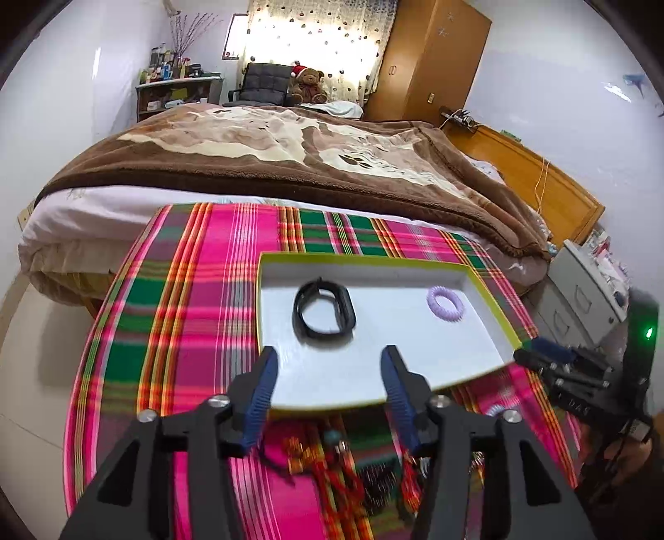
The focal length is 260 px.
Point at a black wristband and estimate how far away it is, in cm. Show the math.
Pixel: (310, 289)
Edges: (293, 309), (352, 309)
Apparent size = 352 − 293 = 59 px
Physical size ≈ 5.3 cm
Depth = focal length × physical size / apparent size = 260 × 5.3 / 59 = 23.4 cm
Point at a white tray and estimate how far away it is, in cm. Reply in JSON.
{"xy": [319, 377], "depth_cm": 19.6}
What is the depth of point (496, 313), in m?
0.271
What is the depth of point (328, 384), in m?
0.194
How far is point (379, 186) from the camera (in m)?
0.652
